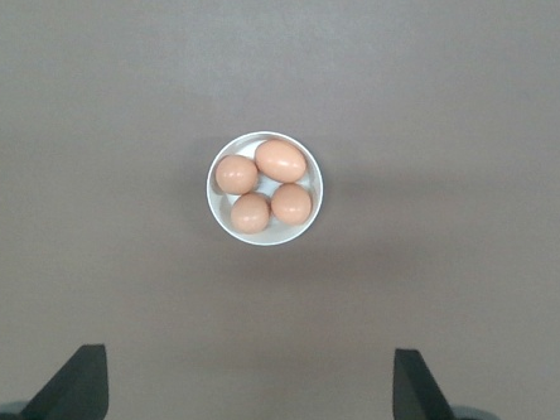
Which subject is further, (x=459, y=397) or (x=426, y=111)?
(x=459, y=397)

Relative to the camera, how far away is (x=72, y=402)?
129 millimetres

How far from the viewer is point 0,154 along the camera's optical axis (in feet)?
1.801

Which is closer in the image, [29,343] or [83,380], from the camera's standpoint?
[83,380]

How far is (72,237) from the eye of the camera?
0.570m

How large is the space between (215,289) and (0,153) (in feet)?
0.944

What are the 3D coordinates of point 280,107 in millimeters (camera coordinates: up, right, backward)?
(112, 1, -529)

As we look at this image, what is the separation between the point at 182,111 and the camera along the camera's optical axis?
0.533m

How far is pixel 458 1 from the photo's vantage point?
498 millimetres

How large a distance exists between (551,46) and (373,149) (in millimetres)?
219

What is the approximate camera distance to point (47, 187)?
55.7 cm

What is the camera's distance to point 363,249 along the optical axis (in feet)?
1.851

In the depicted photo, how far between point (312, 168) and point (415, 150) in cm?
12.2

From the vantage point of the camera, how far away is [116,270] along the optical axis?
57.8cm

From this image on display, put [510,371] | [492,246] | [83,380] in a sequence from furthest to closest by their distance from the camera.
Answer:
[510,371], [492,246], [83,380]

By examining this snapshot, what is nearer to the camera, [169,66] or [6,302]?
[169,66]

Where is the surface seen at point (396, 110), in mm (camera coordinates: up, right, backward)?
(109, 128, -526)

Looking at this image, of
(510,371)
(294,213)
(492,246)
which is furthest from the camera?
(510,371)

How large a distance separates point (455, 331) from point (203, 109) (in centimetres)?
39.2

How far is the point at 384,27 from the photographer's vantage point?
0.506m

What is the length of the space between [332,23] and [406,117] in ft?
0.426

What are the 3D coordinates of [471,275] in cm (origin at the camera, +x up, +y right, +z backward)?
(-7.6, 22.3, -56.8)

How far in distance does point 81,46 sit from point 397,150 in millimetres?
364
